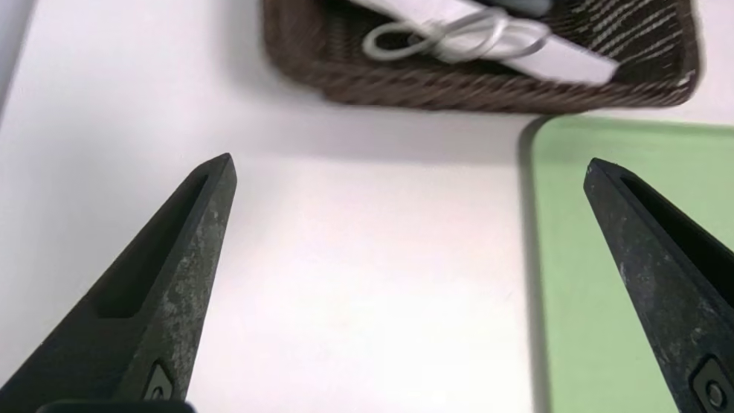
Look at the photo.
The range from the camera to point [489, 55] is 14 inches.
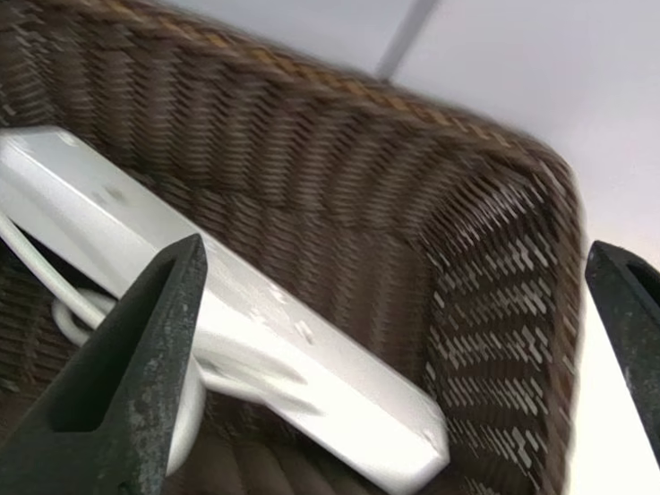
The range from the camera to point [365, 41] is 10 inches.
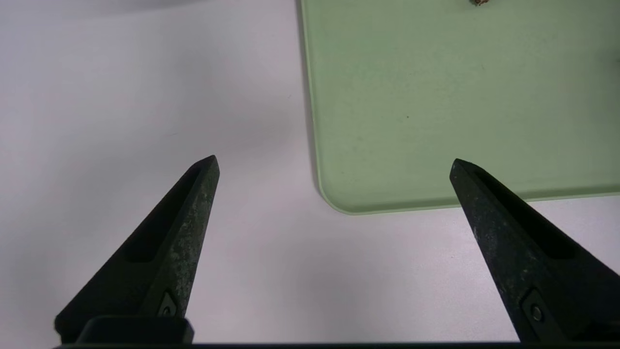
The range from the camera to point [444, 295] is 12 inches.
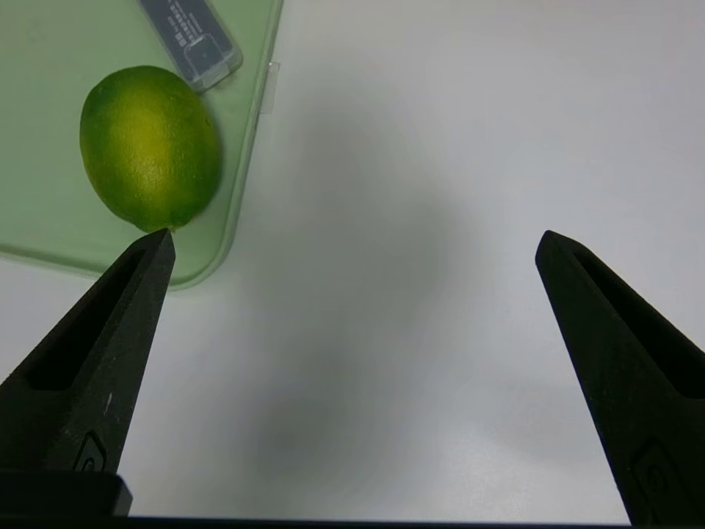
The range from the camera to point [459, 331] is 10 inches.
